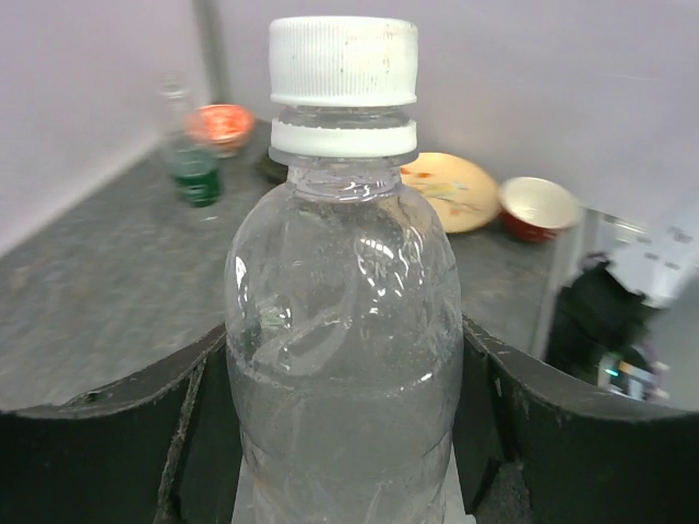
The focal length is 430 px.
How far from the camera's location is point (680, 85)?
0.565 meters

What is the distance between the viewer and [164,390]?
7.9 centimetres

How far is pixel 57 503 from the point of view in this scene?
0.169 feet

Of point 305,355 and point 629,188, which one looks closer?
point 305,355

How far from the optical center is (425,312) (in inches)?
3.63

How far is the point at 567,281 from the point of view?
632 millimetres

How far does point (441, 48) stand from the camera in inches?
26.26

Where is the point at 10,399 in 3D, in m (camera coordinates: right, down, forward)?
(-0.376, 0.148, 0.460)

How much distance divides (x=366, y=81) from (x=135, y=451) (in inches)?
2.77

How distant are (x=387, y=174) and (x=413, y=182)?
667 mm

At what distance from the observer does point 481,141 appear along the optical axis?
29.22 inches

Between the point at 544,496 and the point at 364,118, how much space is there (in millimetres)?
74

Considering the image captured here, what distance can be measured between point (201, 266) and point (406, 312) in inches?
22.01

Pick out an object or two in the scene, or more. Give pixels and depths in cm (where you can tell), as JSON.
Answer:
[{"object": "clear water bottle", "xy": [344, 328]}, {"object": "green bottle", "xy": [194, 164], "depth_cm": 55.1}]

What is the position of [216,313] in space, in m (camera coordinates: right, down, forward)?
(-0.180, 0.065, 0.551)

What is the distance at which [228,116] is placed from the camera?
2.525 ft

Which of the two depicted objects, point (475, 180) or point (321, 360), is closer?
point (321, 360)

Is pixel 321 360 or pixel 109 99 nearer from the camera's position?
pixel 321 360
